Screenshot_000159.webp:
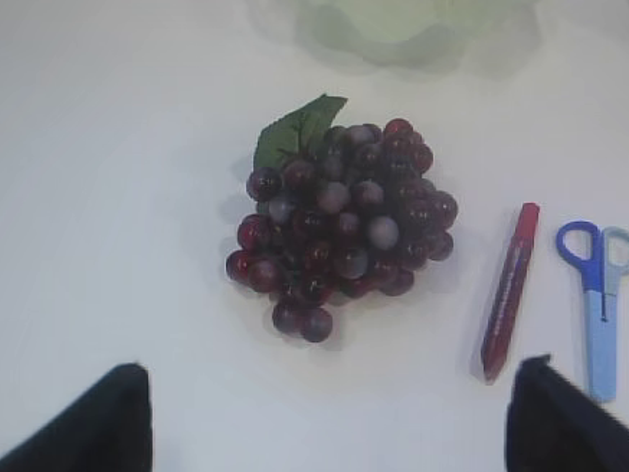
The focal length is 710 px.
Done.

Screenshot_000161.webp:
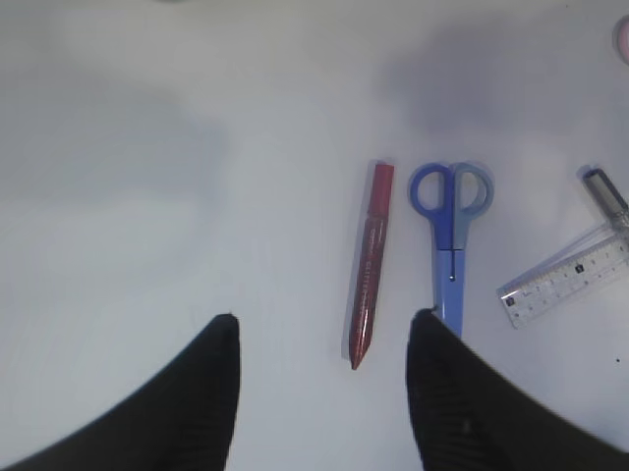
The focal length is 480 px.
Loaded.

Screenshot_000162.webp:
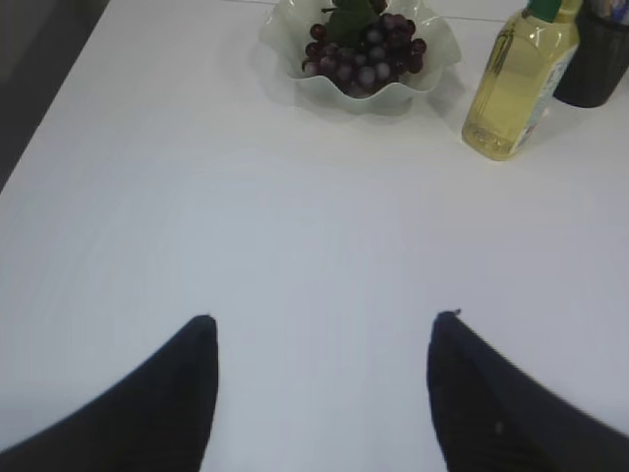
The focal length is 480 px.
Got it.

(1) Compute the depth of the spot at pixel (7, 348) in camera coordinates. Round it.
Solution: 35 cm
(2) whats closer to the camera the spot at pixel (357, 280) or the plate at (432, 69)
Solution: the spot at pixel (357, 280)
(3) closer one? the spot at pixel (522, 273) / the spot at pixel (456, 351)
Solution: the spot at pixel (456, 351)
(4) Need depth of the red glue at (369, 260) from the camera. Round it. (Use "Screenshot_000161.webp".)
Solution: 30 cm
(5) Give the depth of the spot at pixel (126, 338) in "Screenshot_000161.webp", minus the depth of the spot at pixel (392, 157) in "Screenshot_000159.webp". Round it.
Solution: -10 cm
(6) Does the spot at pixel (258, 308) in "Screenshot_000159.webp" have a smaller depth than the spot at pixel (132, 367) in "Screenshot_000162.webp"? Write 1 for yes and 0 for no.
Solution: 0
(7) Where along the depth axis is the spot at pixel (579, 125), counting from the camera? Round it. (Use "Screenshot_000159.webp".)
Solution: 52 cm
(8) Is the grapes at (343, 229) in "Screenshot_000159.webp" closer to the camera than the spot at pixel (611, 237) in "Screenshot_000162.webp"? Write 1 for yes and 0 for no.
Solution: 1
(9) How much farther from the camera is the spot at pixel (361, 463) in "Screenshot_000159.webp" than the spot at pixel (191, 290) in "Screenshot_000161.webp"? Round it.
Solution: 5 cm
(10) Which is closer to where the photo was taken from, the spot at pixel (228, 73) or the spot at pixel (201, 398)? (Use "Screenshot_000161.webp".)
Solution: the spot at pixel (201, 398)
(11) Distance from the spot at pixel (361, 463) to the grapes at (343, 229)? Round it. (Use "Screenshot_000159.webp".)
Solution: 12 cm
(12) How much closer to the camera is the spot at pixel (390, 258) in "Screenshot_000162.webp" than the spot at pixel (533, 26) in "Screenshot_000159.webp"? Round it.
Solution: 18 cm
